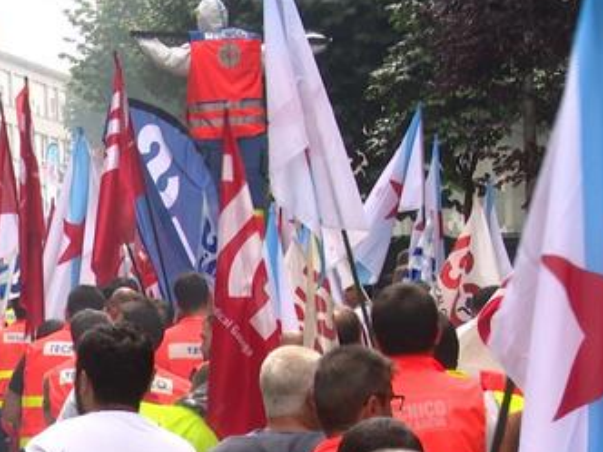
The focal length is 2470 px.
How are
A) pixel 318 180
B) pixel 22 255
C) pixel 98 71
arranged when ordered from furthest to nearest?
1. pixel 98 71
2. pixel 22 255
3. pixel 318 180

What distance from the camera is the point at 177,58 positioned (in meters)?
18.5

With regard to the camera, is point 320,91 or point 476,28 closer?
point 320,91

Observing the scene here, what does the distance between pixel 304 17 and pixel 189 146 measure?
1694 cm

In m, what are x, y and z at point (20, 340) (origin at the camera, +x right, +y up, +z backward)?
(-1.81, -0.74, -15.83)

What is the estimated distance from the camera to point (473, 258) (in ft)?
54.5

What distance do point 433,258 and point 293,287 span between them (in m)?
5.48

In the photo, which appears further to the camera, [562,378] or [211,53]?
[211,53]

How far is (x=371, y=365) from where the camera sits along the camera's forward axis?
6.28 meters

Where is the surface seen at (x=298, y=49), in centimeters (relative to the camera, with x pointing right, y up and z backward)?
(-1, 69, -971)

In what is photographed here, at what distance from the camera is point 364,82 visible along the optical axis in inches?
1207

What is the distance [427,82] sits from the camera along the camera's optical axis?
2646cm

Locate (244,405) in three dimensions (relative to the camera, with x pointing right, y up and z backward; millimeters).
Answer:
(-191, -600, -8221)

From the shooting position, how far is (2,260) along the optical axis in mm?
16800

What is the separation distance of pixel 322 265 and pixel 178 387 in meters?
2.13

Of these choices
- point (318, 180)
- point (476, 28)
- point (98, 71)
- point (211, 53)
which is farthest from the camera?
point (98, 71)

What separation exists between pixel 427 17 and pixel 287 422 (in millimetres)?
16660

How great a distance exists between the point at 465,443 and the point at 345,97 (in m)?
24.1

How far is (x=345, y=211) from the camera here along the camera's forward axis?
30.3 ft

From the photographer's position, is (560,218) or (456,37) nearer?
(560,218)

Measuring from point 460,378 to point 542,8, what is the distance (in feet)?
48.2

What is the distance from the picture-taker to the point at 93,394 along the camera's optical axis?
6.36m

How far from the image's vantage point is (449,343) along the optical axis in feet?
28.9
